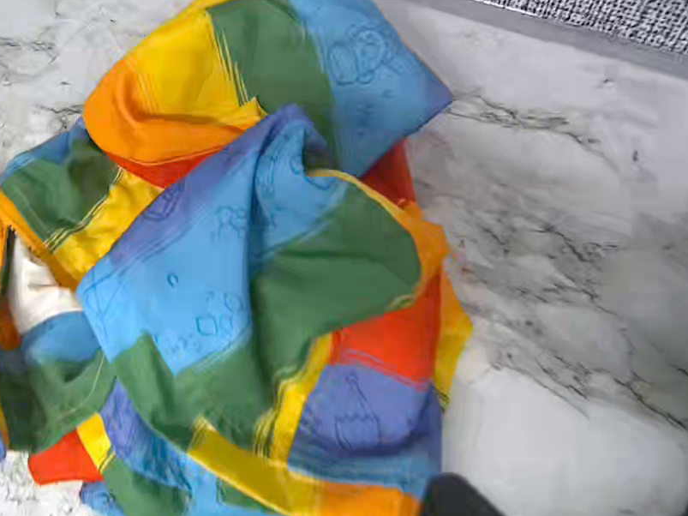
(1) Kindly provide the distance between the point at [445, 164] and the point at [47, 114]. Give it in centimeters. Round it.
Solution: 31 cm
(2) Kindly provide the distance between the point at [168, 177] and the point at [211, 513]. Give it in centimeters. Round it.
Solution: 17 cm
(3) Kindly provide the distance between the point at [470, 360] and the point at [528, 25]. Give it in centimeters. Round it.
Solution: 25 cm
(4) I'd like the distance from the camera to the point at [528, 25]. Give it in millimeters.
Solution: 468 mm
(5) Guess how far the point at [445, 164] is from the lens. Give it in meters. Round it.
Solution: 0.41 m
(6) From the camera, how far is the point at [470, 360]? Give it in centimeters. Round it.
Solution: 36 cm
